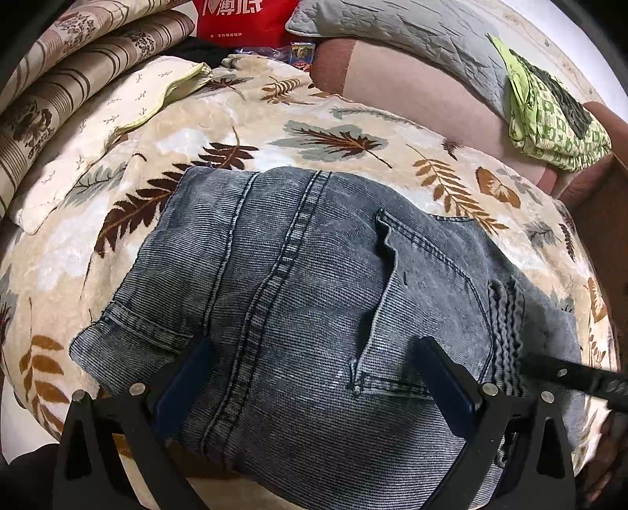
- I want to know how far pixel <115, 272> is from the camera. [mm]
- 119 millimetres.
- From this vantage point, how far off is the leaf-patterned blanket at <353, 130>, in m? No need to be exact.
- 0.31 metres.
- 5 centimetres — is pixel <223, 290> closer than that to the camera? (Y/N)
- N.
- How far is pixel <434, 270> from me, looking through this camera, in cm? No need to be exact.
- 15 centimetres.
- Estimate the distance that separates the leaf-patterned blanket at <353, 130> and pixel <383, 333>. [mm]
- 313 millimetres.
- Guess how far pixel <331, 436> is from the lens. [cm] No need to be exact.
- 8 centimetres.
